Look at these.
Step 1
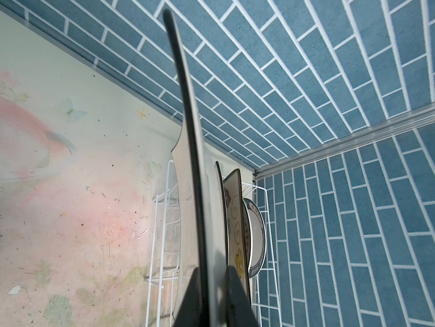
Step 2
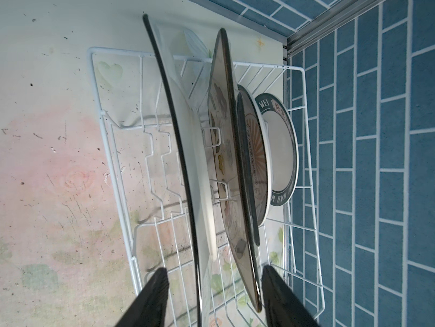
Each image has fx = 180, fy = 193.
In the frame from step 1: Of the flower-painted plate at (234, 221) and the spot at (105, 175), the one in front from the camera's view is the flower-painted plate at (234, 221).
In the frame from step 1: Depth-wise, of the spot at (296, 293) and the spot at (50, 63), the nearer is the spot at (50, 63).
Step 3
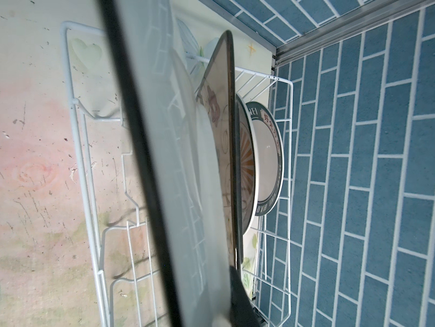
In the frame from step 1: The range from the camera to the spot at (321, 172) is 627 mm.
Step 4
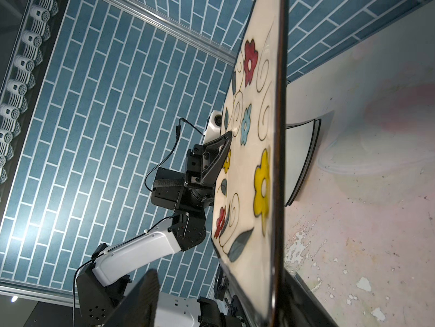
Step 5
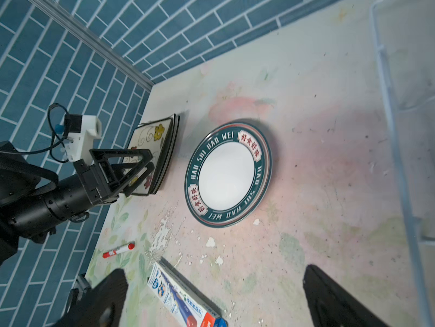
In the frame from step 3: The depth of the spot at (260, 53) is 460 mm.
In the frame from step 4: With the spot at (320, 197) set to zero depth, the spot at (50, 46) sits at 208 mm.
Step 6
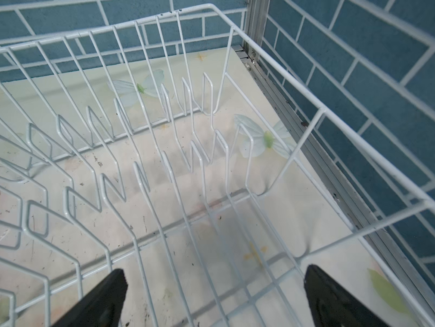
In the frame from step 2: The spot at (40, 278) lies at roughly 235 mm from the camera.
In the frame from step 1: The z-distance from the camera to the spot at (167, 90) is 491 mm.
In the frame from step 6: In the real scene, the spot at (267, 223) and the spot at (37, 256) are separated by 250 mm, point to point.
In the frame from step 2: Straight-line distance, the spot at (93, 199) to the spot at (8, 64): 186 mm.
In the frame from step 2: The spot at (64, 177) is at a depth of 251 mm.
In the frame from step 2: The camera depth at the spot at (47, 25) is 248 mm.
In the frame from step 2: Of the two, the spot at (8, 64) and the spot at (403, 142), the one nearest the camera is the spot at (8, 64).
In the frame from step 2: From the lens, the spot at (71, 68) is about 260 mm away.
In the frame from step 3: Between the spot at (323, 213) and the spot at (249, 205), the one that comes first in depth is the spot at (249, 205).
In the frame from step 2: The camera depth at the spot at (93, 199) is 269 mm.
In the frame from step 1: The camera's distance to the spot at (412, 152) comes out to 486 mm.
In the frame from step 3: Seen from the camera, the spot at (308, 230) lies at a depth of 460 mm.
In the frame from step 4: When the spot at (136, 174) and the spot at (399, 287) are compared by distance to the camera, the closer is the spot at (399, 287).
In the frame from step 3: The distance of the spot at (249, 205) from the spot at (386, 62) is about 410 mm.
